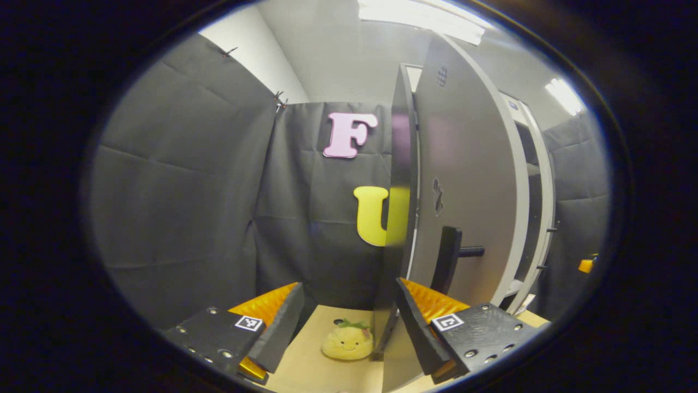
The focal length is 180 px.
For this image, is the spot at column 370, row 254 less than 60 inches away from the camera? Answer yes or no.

Yes.

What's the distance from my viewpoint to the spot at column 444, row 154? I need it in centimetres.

25 centimetres.

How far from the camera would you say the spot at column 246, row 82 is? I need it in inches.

26 inches.

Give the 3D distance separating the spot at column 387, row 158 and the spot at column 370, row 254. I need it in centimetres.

61 centimetres.

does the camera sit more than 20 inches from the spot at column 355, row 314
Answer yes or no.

Yes.

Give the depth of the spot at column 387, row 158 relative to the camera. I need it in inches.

38 inches.

